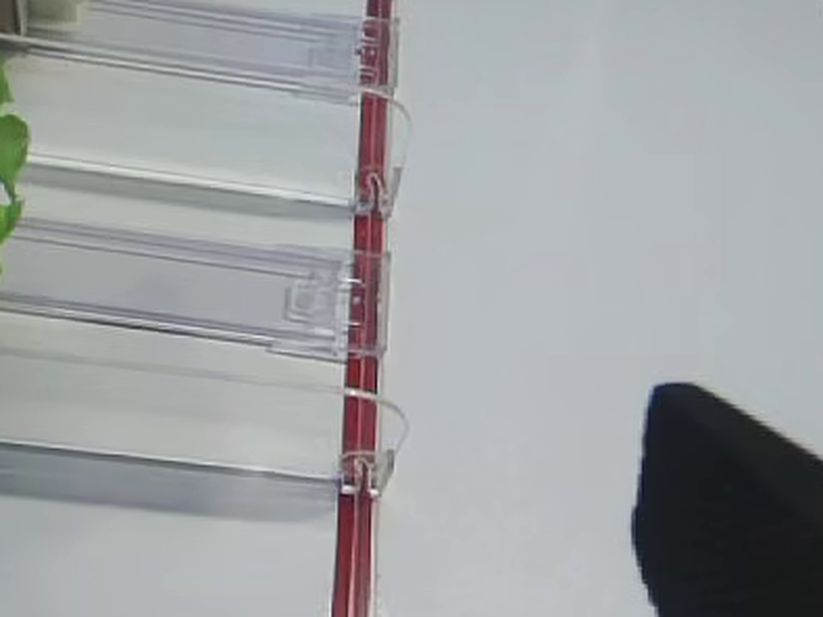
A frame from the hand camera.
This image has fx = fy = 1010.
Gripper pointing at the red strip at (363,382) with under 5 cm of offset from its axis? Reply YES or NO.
NO

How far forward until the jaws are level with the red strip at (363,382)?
The red strip at (363,382) is 0.180 m ahead.

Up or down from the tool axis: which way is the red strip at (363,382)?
Go down.

